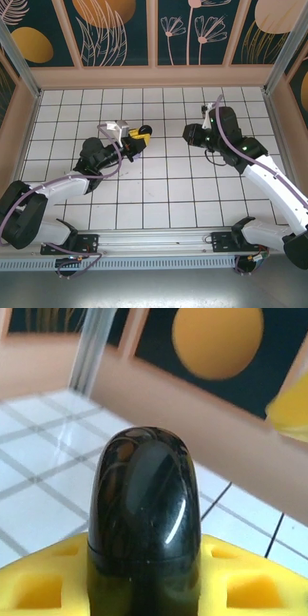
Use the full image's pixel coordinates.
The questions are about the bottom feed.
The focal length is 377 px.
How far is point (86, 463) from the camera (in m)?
0.58
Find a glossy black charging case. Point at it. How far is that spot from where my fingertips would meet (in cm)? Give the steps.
Where the fingertips would meet: at (145, 554), depth ≈ 9.4 cm
Glossy black charging case: at (143, 511), depth ≈ 6.2 cm
Ahead = object depth - fingertip depth = 6.2 - 9.4 = -3.2 cm
Right of the fingertips ≈ -0.1 cm
Down from the fingertips ≈ -1.9 cm
Straight-line distance = √(ahead² + right² + down²) = √((-3.2)² + (-0.1)² + (-1.9)²) = 3.7 cm
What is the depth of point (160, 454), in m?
0.07
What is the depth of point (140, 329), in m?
0.80
